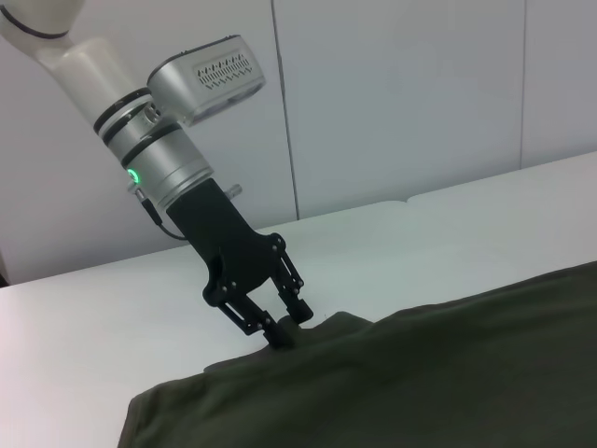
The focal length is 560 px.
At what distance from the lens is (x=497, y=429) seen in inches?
14.86

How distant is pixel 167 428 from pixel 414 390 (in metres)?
0.185

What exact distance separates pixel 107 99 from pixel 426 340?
1.078ft

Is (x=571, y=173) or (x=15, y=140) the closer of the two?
(x=15, y=140)

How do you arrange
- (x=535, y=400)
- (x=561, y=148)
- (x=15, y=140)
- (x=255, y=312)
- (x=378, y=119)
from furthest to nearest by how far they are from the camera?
1. (x=561, y=148)
2. (x=378, y=119)
3. (x=15, y=140)
4. (x=255, y=312)
5. (x=535, y=400)

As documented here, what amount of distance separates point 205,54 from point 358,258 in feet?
1.064

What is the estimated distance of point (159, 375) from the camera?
0.499 m

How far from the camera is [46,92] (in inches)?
27.64

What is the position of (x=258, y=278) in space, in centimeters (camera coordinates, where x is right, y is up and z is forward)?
(-3.9, -4.6, 49.0)

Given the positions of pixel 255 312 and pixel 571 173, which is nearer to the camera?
pixel 255 312

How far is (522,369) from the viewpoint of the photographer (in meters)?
0.441

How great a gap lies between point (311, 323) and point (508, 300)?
0.614ft

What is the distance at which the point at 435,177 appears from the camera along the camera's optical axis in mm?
906

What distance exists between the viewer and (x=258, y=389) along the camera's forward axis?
0.430 m

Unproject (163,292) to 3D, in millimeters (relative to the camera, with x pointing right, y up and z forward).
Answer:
(-162, -77, 656)

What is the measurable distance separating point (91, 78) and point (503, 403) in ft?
1.309

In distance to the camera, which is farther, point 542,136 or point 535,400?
point 542,136

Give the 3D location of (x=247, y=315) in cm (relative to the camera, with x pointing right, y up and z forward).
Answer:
(-4.8, -7.7, 48.2)

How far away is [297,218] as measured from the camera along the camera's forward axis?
85.6cm

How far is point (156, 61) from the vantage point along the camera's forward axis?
0.726 m

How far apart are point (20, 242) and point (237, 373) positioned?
0.456 m

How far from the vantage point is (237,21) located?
73.9 cm

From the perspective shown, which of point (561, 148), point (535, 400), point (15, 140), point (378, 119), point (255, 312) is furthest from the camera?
point (561, 148)
